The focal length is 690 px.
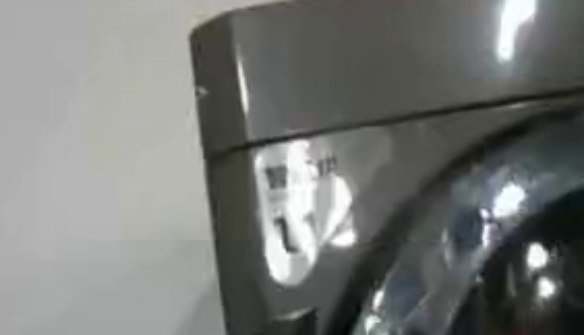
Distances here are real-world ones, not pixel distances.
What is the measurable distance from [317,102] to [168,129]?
0.778 metres

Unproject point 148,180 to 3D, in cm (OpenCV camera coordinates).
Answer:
(-25.6, 2.5, 133.1)

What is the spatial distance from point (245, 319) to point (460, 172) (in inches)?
8.82

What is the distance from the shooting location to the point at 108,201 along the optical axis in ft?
4.342

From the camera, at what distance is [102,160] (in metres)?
1.349

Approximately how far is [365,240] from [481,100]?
0.549ft

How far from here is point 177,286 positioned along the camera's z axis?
1268mm

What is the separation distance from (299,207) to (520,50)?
25.4 cm

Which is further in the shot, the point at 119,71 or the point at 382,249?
the point at 119,71

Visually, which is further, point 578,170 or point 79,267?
point 79,267

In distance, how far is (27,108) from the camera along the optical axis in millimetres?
1389

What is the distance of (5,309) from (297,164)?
854 millimetres

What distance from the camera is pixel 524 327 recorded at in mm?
570

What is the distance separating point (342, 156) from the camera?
0.611 metres

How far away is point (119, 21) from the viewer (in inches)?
56.62

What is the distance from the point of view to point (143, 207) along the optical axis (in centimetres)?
131.6

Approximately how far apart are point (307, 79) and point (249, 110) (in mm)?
59

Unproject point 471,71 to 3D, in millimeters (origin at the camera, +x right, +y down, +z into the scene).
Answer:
(167, -90, 618)

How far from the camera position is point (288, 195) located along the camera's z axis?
23.94 inches

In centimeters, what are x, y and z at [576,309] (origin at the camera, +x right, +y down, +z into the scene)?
(25.1, 12.6, 57.2)
